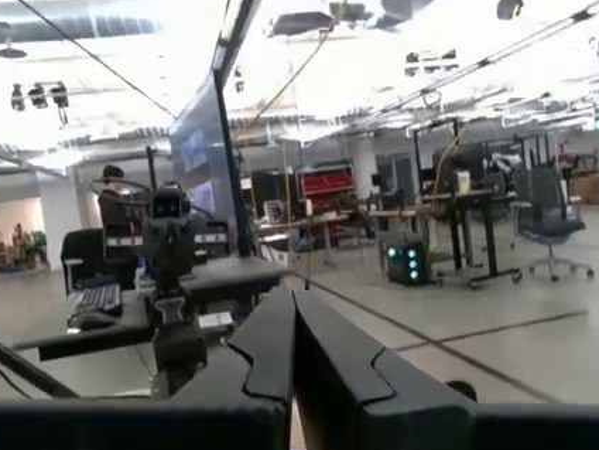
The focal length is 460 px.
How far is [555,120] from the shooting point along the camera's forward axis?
19.603 ft

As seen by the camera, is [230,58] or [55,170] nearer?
[230,58]

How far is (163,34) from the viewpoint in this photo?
3.987 metres

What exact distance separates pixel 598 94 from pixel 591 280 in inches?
102.96

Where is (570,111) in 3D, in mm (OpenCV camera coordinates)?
(3299, -1396, 6011)

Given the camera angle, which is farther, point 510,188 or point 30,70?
point 510,188

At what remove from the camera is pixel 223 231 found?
2.298ft

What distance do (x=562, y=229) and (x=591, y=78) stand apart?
2.175 m

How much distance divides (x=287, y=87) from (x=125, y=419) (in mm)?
5483

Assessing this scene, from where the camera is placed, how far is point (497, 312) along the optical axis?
13.415 feet

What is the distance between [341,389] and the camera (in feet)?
0.220

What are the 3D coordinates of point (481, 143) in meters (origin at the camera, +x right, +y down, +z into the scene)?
(1.863, -0.841, 4.987)

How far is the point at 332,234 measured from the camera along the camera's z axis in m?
5.863

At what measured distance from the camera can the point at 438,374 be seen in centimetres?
305.2

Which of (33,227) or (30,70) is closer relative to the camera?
(30,70)

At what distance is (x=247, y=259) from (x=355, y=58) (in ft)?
14.644

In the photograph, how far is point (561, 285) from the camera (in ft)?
15.306

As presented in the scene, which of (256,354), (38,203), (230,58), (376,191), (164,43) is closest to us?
(256,354)

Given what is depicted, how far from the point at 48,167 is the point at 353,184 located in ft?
11.500

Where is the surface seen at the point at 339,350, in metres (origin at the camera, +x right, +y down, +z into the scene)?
(0.006, 0.020, 0.074)

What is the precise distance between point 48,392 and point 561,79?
21.793ft

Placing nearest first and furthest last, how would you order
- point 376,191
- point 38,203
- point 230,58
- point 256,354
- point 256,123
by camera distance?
point 256,354 → point 230,58 → point 38,203 → point 256,123 → point 376,191

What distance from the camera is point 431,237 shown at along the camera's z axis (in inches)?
226.69
